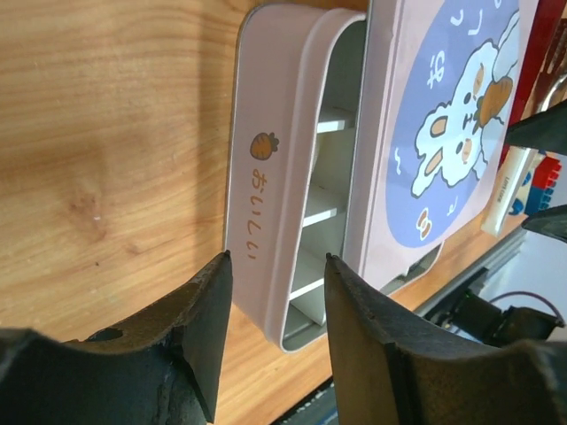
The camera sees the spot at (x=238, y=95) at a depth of 7.4 inches.
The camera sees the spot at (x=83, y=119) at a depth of 5.9 inches.
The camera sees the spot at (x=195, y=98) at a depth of 7.0 inches.
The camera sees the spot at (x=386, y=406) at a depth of 2.6 inches.
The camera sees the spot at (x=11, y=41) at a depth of 5.0 inches.
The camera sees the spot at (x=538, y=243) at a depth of 32.0 inches.
